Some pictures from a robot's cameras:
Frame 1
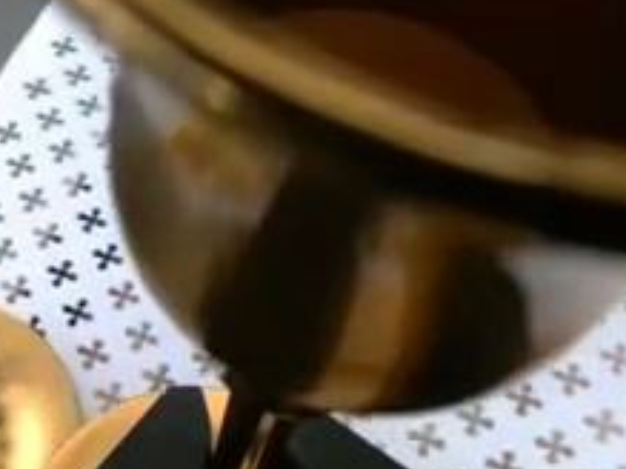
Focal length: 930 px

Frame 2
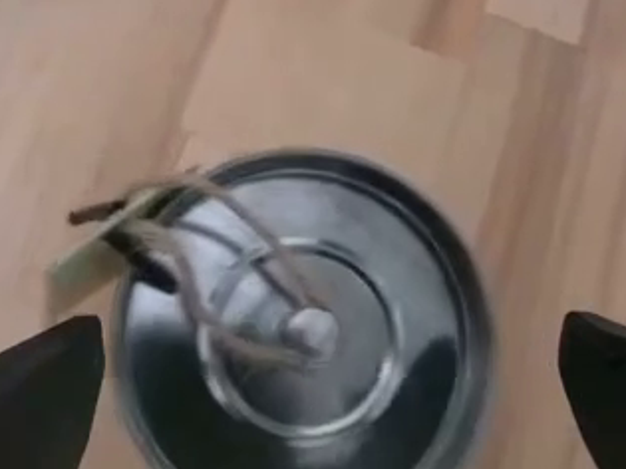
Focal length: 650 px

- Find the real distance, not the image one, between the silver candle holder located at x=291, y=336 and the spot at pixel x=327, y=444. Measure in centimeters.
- 2.2 centimetres
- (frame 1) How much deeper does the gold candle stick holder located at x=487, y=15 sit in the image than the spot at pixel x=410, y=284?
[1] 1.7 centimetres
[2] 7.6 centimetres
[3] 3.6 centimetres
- 3
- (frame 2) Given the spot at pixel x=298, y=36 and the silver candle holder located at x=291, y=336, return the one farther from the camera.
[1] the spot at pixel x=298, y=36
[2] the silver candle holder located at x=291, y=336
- 1
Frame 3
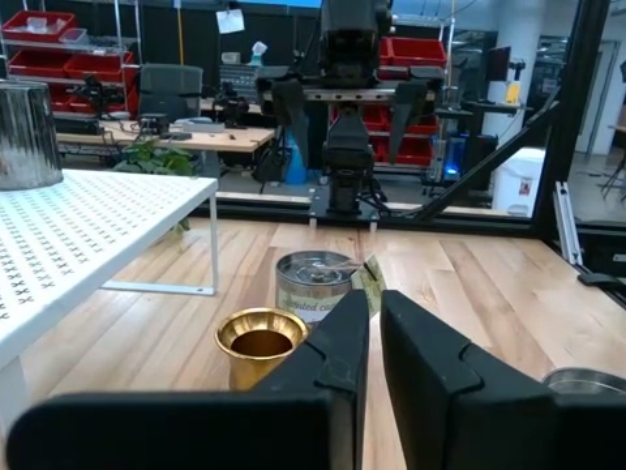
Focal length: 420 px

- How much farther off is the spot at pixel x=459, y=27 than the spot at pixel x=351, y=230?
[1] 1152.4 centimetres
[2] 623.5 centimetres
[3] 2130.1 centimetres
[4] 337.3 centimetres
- 4
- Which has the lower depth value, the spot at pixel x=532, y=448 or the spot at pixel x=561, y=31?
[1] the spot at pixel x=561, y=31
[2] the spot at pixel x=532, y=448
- 2
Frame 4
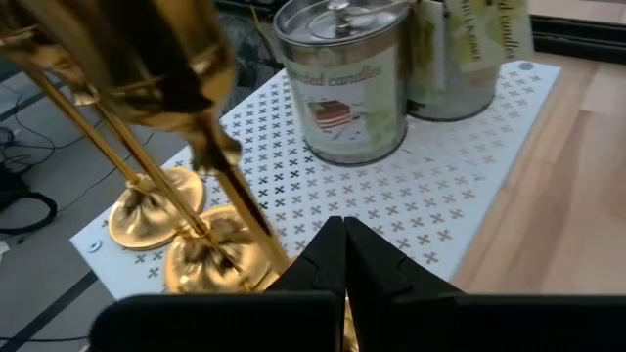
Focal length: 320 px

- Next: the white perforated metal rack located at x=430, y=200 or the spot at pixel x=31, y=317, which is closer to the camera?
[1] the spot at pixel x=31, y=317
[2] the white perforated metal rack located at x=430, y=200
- 2
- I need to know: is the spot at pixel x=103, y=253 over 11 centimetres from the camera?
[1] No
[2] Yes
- 2
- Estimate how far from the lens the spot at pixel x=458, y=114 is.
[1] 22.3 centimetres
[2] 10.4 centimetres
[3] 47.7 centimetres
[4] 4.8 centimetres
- 1
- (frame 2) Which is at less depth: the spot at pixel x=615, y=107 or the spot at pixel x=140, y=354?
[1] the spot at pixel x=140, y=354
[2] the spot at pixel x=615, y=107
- 1
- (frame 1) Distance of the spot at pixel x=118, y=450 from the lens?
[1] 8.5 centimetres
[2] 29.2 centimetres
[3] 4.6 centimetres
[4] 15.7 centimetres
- 1
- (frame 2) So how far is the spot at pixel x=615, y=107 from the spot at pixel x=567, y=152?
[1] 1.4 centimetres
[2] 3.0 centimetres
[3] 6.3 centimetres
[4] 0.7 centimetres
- 2
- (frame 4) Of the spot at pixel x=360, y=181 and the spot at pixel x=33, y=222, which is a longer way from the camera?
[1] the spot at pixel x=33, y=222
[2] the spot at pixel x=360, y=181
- 1
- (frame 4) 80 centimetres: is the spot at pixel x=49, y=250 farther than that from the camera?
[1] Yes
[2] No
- 1
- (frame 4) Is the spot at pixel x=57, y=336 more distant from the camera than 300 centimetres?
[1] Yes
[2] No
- 2
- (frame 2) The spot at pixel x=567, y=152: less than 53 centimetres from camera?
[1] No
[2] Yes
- 2
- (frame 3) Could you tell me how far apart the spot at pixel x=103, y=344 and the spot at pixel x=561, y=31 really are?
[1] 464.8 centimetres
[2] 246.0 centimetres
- 1
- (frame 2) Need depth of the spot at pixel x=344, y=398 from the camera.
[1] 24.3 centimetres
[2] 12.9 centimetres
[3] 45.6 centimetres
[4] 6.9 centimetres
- 2
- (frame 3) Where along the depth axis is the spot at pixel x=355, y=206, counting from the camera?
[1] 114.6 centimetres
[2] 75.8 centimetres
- 2
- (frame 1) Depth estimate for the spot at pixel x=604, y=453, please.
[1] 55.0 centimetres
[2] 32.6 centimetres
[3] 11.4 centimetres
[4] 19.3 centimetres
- 4
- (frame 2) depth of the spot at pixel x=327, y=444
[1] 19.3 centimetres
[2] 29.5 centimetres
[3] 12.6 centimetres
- 3
